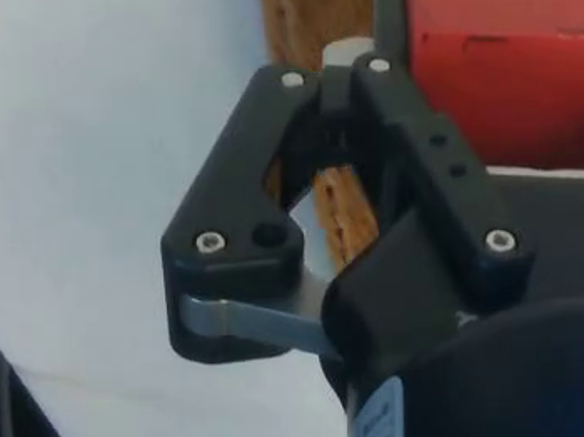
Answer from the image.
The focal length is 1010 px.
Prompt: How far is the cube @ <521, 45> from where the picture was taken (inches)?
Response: 7.0 inches

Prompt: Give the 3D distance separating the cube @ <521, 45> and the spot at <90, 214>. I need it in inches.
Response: 14.9 inches

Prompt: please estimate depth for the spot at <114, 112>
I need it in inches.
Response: 18.7 inches

